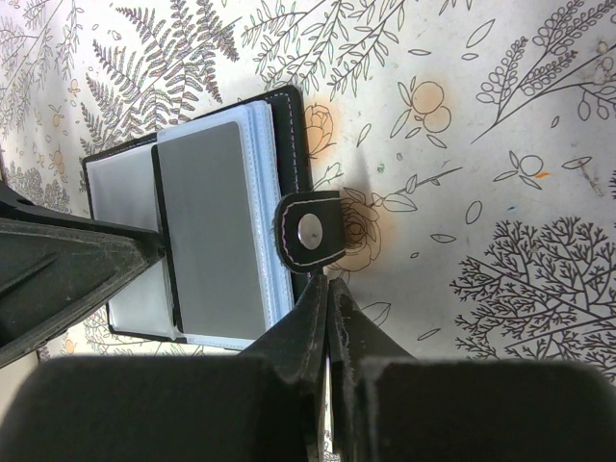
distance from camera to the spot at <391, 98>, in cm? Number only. 13.3
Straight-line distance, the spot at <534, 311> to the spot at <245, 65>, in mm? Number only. 139
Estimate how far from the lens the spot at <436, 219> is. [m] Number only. 0.127
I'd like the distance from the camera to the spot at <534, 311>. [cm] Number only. 11.2
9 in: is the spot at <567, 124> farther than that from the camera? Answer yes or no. No
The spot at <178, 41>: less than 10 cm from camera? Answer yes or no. No
